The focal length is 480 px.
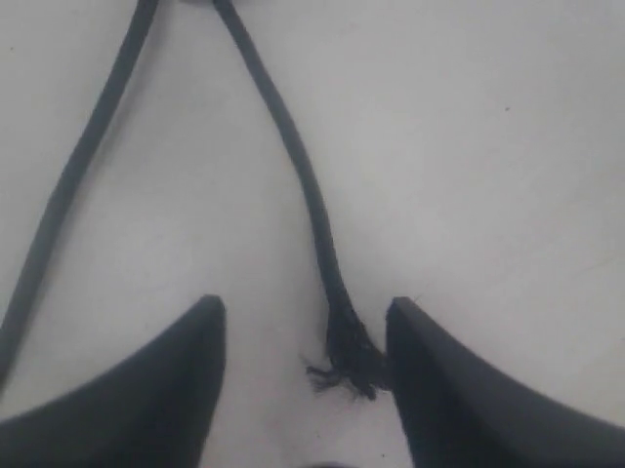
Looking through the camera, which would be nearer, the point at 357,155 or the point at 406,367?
the point at 406,367

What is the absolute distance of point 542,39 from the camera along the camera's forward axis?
0.21m

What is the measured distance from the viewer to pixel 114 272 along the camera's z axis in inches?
6.92

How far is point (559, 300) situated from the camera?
0.614 ft

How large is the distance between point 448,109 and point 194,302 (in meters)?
0.13

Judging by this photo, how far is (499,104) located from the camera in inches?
7.93

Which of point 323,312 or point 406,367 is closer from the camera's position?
point 406,367

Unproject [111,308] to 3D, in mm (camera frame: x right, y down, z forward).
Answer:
(-71, 34, 173)

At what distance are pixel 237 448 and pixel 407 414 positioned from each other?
0.09 meters

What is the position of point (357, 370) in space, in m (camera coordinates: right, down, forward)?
(0.017, 0.057, 0.175)

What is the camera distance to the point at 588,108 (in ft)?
0.67

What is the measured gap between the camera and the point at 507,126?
0.656 feet

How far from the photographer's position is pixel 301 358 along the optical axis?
175mm

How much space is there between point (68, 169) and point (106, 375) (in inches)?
4.92

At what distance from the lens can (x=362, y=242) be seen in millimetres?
185

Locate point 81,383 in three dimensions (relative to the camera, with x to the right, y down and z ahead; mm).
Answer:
(-79, 59, 168)

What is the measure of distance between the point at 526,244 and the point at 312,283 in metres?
0.09

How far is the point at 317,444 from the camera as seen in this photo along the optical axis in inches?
6.69

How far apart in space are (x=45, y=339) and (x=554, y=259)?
19.1cm

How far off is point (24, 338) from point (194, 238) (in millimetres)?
67
